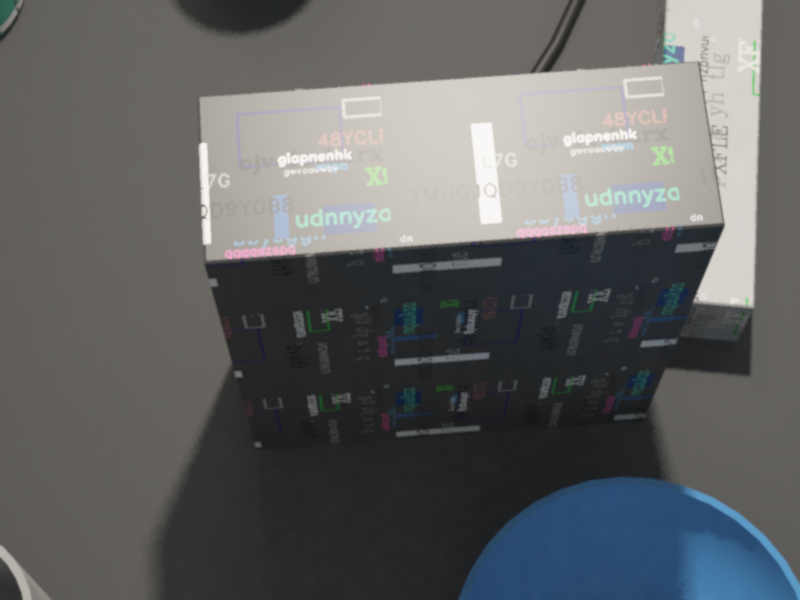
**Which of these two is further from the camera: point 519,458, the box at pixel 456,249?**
point 519,458

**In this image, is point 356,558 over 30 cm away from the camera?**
yes

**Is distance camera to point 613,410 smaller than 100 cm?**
yes

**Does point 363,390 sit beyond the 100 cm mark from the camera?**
no

